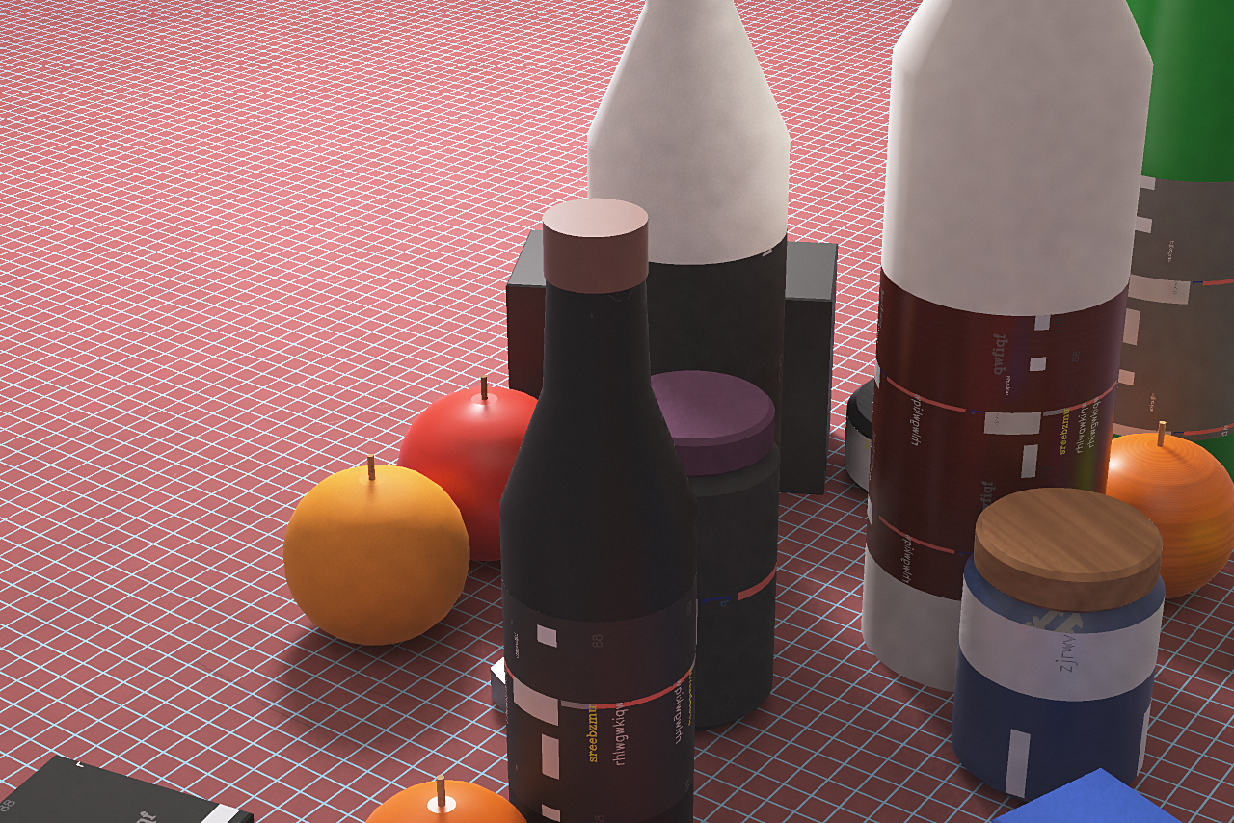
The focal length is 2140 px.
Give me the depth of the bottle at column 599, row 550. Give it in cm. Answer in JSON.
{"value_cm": 62}
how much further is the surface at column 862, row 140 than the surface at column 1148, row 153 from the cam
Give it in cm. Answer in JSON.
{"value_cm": 50}
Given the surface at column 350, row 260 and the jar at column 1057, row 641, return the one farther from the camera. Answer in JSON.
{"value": "surface at column 350, row 260"}
